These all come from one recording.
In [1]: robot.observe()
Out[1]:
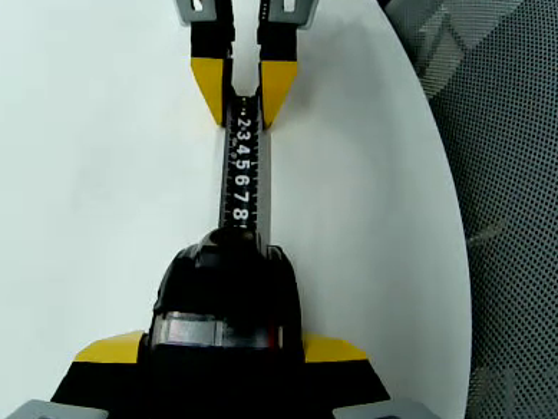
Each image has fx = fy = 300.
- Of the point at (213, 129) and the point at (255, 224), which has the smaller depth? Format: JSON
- {"estimate": "point at (255, 224)"}
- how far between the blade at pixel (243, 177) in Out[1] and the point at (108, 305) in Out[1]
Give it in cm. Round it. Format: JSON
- {"estimate_cm": 11}
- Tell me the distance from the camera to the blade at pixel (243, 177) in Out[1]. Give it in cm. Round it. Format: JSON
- {"estimate_cm": 17}
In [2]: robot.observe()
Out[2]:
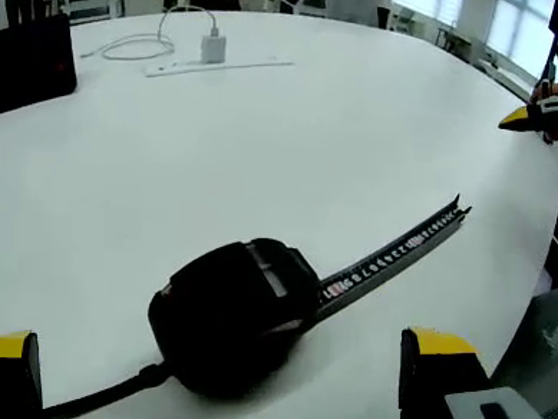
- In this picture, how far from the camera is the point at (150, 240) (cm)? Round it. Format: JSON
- {"estimate_cm": 22}
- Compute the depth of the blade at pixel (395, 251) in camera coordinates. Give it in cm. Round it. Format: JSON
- {"estimate_cm": 25}
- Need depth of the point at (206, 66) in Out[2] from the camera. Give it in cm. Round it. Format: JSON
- {"estimate_cm": 48}
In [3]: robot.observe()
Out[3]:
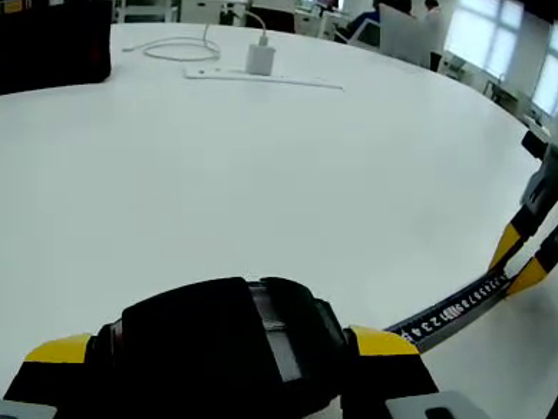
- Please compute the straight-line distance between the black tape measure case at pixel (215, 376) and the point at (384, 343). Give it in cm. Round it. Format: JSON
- {"estimate_cm": 6}
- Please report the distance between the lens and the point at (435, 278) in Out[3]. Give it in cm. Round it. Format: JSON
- {"estimate_cm": 22}
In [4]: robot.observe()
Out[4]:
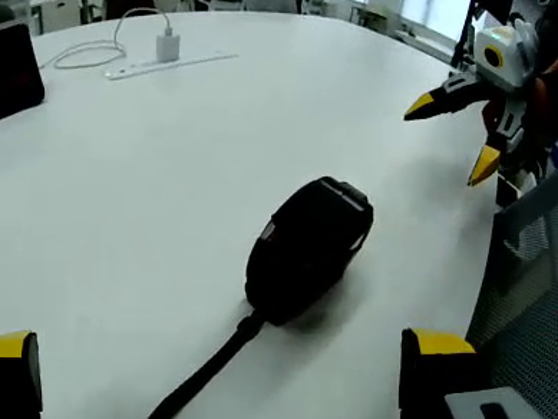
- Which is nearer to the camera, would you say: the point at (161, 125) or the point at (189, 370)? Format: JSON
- {"estimate": "point at (189, 370)"}
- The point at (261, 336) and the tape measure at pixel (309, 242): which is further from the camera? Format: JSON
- {"estimate": "point at (261, 336)"}
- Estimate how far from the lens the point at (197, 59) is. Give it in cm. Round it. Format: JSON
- {"estimate_cm": 54}
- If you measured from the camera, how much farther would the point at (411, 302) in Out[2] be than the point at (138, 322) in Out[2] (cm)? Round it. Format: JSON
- {"estimate_cm": 5}
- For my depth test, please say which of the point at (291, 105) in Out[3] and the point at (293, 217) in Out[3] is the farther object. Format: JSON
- {"estimate": "point at (291, 105) in Out[3]"}
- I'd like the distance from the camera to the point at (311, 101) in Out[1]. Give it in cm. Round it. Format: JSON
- {"estimate_cm": 21}
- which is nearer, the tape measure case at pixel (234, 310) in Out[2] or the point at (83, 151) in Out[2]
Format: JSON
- {"estimate": "tape measure case at pixel (234, 310) in Out[2]"}
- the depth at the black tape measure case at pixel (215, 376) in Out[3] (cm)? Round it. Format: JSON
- {"estimate_cm": 6}
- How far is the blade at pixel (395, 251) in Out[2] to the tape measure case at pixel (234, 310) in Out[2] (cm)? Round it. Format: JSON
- {"estimate_cm": 18}
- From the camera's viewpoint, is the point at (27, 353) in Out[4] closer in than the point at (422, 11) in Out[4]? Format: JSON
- {"estimate": true}
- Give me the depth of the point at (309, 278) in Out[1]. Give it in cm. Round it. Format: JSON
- {"estimate_cm": 16}
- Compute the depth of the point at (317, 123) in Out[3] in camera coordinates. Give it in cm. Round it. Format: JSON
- {"estimate_cm": 38}
